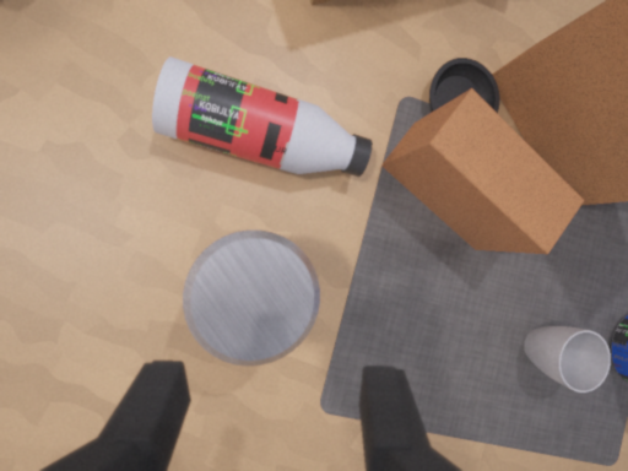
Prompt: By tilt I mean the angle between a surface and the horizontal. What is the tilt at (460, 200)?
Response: 90 deg

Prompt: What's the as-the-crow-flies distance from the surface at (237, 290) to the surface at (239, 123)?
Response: 12.2 centimeters

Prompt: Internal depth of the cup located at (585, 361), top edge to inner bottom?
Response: 4.0 centimeters

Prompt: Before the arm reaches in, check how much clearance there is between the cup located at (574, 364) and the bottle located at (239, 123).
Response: 20.8 centimeters

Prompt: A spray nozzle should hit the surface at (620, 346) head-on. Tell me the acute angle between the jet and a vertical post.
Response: 90 deg

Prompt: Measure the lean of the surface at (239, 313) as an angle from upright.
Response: 90 deg

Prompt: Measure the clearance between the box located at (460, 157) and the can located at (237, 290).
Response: 11.0 centimeters

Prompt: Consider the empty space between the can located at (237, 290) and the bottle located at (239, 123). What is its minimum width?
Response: 4.9 centimeters

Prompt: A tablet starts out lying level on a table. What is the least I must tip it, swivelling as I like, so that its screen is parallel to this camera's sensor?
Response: 12 deg

